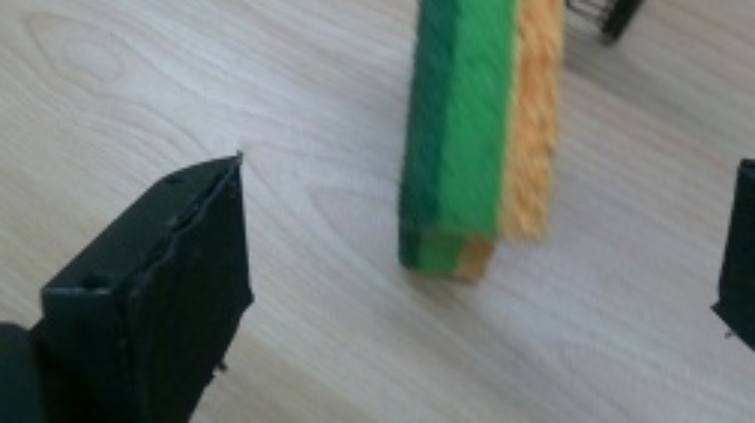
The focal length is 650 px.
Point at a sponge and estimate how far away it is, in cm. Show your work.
Location: (492, 1)
Endpoints: (413, 65), (556, 80)
Size in the image = sqrt((556 - 413)**2 + (80 - 65)**2) = 144 px
Physical size ~ 2.7 cm
Depth = focal length * physical size / size in the image = 650 * 2.7 / 144 = 12.2 cm
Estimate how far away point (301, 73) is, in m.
0.226
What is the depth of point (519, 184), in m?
0.116
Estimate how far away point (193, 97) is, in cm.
22.3
